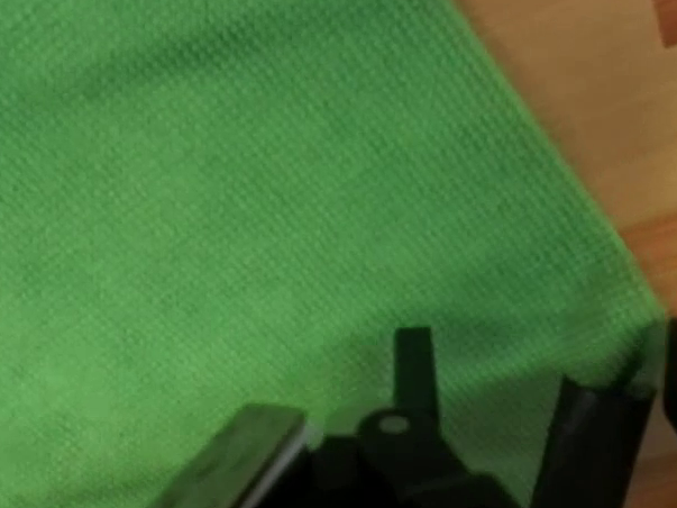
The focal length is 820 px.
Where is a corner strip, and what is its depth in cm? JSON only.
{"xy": [589, 461], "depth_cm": 16.9}
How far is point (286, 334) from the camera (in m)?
0.18
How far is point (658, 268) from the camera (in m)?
0.17
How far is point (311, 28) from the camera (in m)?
0.15
